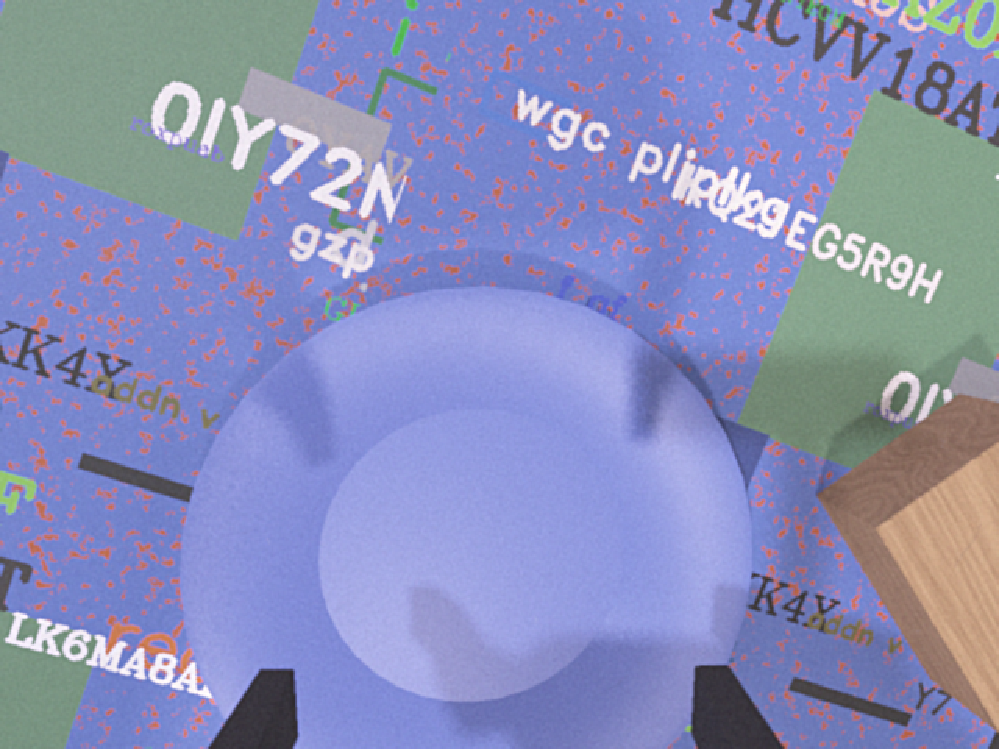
Robot, how far forward along the gripper's pointing direction is the plate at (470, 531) from your fingertips? Roughly is fine. Tell me briefly. Answer: Close to 0.07 m.
Horizontal alignment with the point at (95, 311) requires moving which way, left or right? Tell me briefly. Answer: The answer is left.
In end-effector terms, how much left/right and up/down until the tool tip points at the point at (216, 239)? Roughly is fine. Answer in a sentence. Answer: Move 0.08 m left and 0.09 m up to align with the point at (216, 239).
Along the line the hand is pointing, how far ahead of the fingertips does the block lie? Roughly is fine. Tell me briefly. Answer: 0.06 m from the fingertips.
